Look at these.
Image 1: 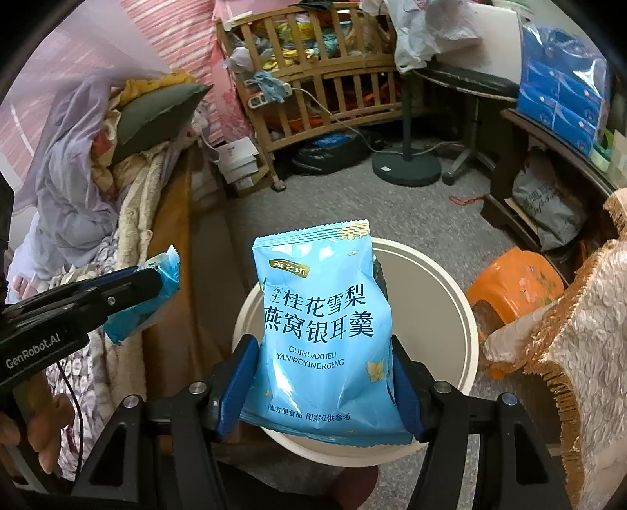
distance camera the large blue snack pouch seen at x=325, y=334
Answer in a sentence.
Its depth is about 10.5 cm.
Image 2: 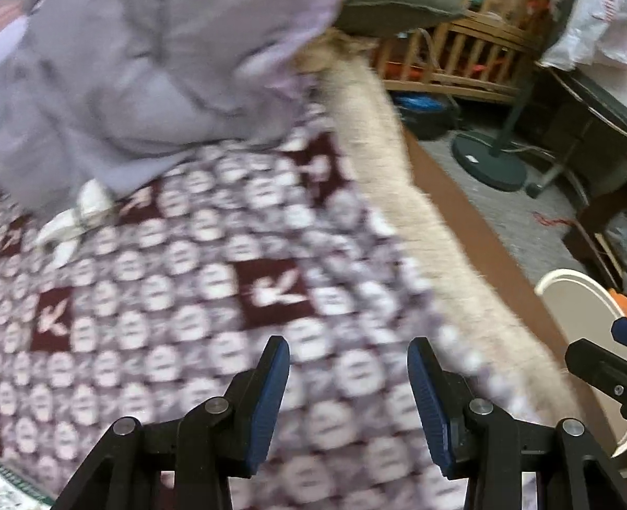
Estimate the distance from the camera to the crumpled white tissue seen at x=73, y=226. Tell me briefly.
Looks like 22.8 cm.
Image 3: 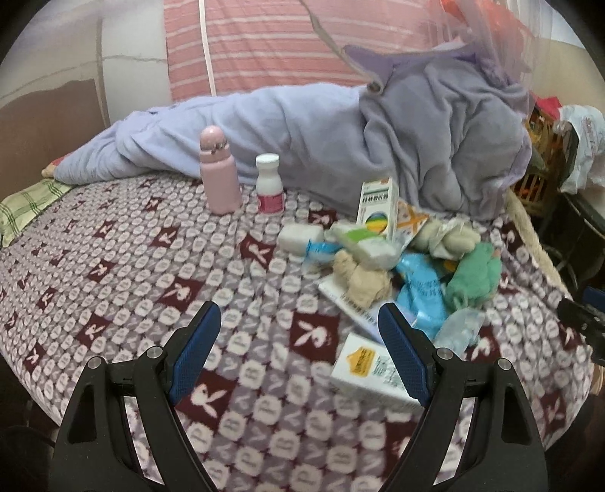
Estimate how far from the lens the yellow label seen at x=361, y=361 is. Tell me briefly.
Looks like 17.2 cm.
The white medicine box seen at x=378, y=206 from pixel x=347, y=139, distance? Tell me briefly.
approx 12.8 cm
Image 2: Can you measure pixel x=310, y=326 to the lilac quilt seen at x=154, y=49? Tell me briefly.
~25.5 cm
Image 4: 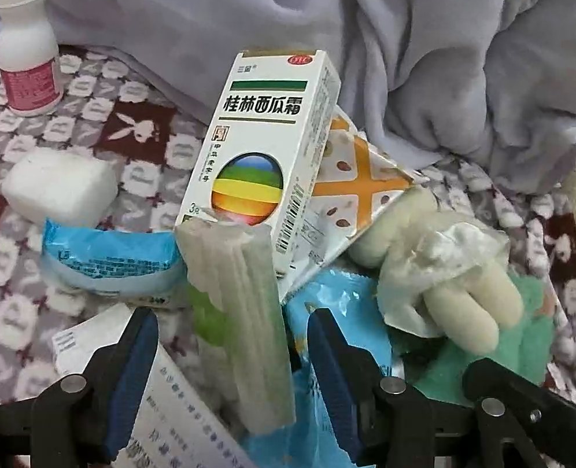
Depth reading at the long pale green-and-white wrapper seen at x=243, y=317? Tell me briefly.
Roughly 11.5 cm from the viewpoint.
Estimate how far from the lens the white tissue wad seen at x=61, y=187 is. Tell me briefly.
15.2 cm, roughly.
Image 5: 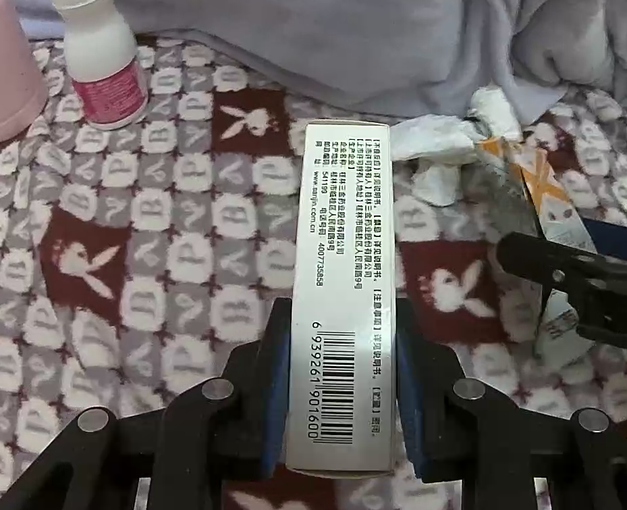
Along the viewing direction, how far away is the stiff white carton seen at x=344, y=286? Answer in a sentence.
The depth is 10.9 cm.
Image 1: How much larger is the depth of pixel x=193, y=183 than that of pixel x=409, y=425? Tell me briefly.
About 33.8 cm.
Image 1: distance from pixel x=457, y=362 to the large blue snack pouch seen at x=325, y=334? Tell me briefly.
Close to 19.8 cm.
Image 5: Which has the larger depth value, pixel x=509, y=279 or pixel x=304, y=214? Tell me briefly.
Pixel x=509, y=279, I'd say.
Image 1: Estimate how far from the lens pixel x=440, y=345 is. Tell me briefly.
Looks like 26.8 cm.
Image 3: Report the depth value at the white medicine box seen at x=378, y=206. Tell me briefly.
Approximately 29.6 cm.
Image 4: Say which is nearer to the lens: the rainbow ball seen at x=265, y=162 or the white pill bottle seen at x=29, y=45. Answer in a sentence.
That's the rainbow ball.
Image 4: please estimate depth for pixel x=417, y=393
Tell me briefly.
Roughly 7.6 cm.
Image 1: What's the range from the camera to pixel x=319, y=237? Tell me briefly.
Roughly 14.1 cm from the viewpoint.
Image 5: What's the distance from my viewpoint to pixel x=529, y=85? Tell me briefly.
Depth: 24.2 cm.
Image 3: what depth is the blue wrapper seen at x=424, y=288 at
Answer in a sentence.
I'd estimate 25.7 cm.
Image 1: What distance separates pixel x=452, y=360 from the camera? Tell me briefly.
23.1 cm.
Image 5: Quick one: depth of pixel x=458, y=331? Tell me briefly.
Roughly 19.4 cm from the viewpoint.
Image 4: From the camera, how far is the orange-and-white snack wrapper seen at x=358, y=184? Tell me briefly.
Roughly 17.4 cm from the viewpoint.
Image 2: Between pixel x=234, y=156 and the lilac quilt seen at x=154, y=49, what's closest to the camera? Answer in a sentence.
The lilac quilt seen at x=154, y=49 is nearer.
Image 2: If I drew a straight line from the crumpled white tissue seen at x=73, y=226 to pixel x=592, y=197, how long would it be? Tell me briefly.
About 160.9 cm.
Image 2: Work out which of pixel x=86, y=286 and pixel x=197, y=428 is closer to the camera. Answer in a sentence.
It's pixel x=197, y=428.
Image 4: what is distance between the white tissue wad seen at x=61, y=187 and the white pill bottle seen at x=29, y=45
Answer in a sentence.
It's about 12.2 cm.
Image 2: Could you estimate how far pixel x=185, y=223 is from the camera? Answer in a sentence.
It's about 24.8 cm away.
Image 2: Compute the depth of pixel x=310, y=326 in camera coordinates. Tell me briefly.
19.8 cm or so.
